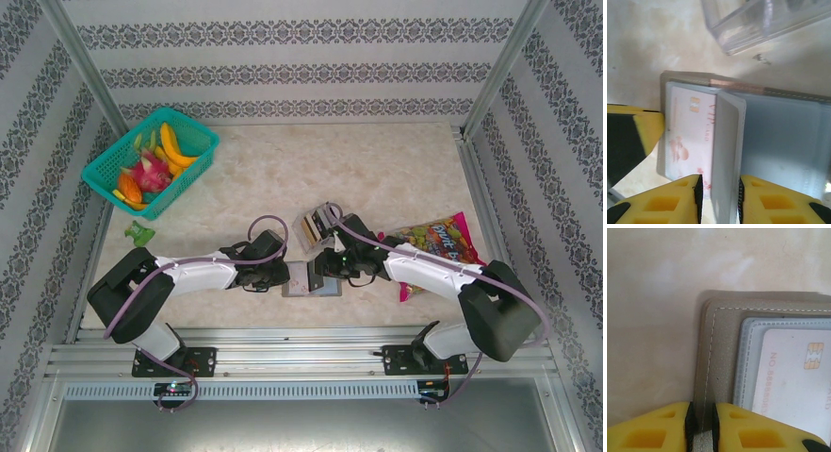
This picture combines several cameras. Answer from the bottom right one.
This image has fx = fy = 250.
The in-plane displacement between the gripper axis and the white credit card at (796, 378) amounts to 4 centimetres right and 1 centimetre up.
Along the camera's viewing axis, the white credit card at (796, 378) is 10 centimetres out.
